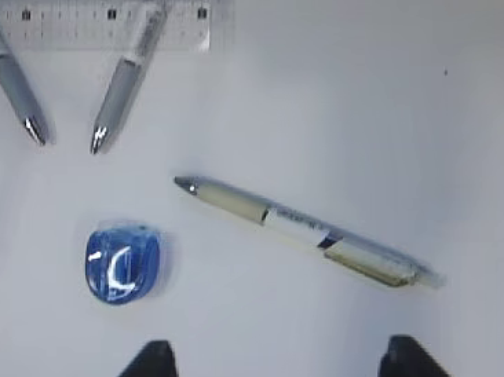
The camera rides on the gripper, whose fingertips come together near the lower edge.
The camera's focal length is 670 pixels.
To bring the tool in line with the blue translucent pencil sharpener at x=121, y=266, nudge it left.
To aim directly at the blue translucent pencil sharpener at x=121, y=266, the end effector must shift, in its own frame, down.
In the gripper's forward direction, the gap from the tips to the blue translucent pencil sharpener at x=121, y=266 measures 0.218 m.
